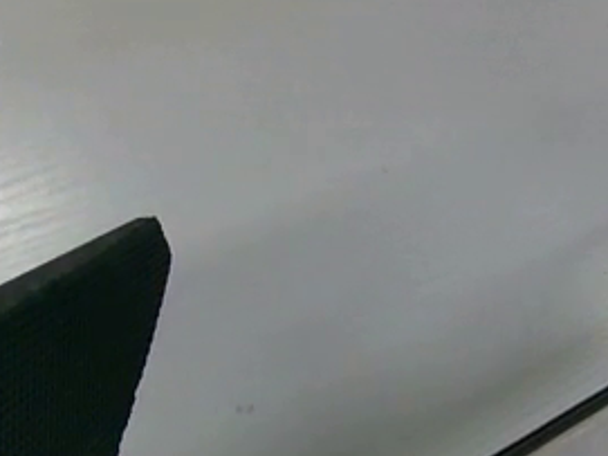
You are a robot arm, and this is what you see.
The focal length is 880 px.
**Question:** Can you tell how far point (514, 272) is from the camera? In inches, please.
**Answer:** 19.2in.

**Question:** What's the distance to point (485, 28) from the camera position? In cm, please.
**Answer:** 49.0cm.

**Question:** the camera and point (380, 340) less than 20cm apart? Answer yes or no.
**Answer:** No.

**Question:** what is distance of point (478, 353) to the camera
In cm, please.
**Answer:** 48.0cm.

